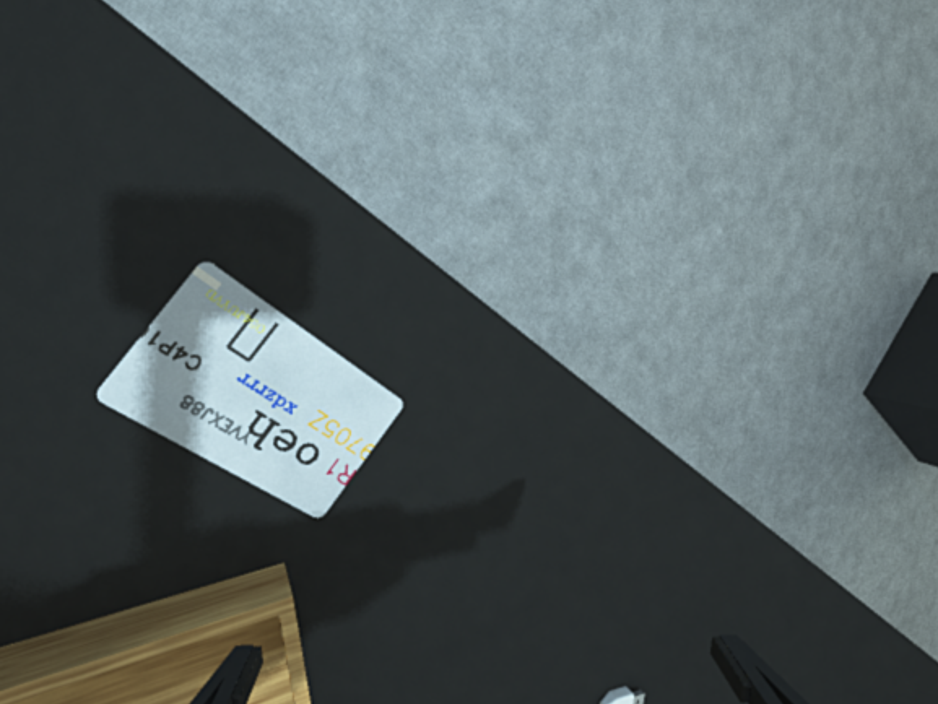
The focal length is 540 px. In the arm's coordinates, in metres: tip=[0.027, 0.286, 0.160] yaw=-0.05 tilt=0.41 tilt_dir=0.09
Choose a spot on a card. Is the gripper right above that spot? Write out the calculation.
Card: at (251, 392)
Going straight down, the gripper lands at: (376, 492)
Gap right in the image ≈ -0.042 m
Gap up in the image ≈ 0.045 m
Image right, in the arm's axes = (cos(yaw), sin(yaw)) = (cos(-0.05), sin(-0.05)) = (0.999, -0.050)
Image up, in the arm's axes = (-sin(yaw), cos(yaw)) = (0.050, 0.999)
Move = gap right · image right + gap up · image up = -0.042 · (0.999, -0.050) + 0.045 · (0.050, 0.999) = (-0.040, 0.047) m
Target = tip + move = (0.027, 0.286) + (-0.040, 0.047) = (-0.013, 0.333) m
Length of the move = √((-0.040)² + 0.047²) = 0.062 m
Lined up (within 0.02 m)? 0.062 ≥ 0.02, so no
